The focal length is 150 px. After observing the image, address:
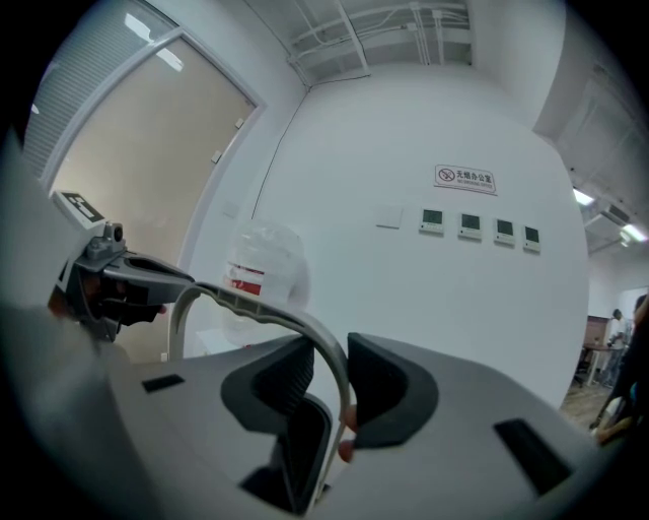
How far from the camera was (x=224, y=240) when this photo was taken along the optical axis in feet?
3.04

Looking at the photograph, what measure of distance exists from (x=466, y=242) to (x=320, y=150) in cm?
85.4

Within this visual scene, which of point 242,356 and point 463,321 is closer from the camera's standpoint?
point 242,356

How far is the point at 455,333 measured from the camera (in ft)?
1.17

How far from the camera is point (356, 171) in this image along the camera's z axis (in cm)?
64.7

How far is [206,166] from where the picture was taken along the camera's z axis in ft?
2.48

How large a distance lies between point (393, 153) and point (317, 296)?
705 millimetres

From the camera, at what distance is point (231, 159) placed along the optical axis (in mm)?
864

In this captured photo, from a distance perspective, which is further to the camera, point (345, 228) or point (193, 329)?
point (193, 329)

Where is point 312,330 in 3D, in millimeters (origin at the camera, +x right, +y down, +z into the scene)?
(-10, 50, 98)

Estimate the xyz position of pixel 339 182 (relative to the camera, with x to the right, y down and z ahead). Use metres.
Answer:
(0.053, -0.351, 0.671)

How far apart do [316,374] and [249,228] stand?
1.903 ft

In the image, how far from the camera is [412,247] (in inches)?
18.81

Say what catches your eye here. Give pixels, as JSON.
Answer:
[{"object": "pale hoop handle", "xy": [253, 305]}]

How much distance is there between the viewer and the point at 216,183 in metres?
0.82

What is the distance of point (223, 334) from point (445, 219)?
2.911ft

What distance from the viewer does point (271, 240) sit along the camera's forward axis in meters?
0.44

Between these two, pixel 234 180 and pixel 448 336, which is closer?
pixel 448 336
